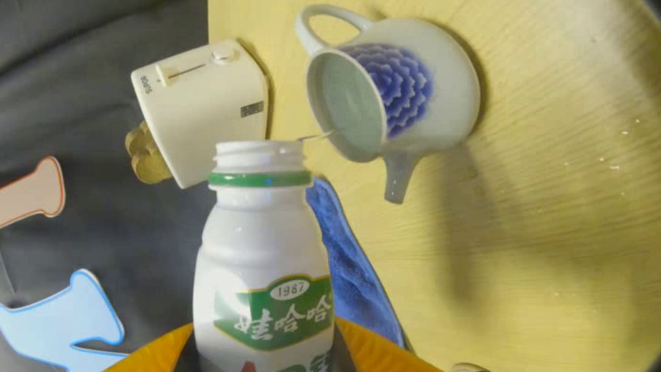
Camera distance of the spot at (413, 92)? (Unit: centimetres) 10.7 cm
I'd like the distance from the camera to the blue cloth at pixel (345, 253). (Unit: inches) 15.2 in
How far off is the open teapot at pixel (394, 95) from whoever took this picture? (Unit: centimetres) 10.3 cm
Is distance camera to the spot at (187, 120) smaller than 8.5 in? No
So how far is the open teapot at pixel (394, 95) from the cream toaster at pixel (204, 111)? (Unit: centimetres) 30.7 cm
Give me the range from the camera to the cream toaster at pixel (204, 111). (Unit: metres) 0.345 m
